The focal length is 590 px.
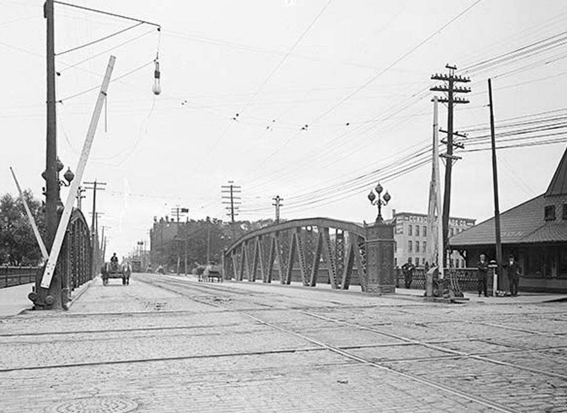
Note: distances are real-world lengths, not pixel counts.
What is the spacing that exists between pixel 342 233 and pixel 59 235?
929 inches

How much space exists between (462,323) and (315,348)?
5514 millimetres

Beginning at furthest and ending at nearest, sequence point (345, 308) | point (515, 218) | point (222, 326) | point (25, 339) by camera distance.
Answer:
point (515, 218) > point (345, 308) > point (222, 326) > point (25, 339)

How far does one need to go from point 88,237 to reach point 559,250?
33.3 m

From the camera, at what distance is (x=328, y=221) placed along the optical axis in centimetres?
3403

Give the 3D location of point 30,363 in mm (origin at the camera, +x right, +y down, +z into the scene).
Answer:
(-3276, 2076, 7824)

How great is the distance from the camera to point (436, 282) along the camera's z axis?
22.6 metres

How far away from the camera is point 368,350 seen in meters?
8.74

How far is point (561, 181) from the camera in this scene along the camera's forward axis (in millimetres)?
31642

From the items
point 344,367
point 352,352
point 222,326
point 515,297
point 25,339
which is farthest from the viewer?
point 515,297

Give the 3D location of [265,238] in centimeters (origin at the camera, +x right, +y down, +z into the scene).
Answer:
(-151, 305, 5415)

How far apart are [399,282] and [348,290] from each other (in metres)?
4.59

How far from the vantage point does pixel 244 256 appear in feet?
188

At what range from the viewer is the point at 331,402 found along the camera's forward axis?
5.36 m

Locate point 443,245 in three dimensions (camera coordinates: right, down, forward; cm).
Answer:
(700, 169, 2485)

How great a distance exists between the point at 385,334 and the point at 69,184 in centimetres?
1297

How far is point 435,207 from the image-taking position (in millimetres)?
22199

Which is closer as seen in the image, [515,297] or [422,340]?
[422,340]

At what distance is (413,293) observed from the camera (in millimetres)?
29071

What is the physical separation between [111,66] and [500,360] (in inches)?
564

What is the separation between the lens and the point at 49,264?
1671cm

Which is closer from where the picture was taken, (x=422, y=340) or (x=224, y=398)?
(x=224, y=398)

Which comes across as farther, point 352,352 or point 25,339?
point 25,339
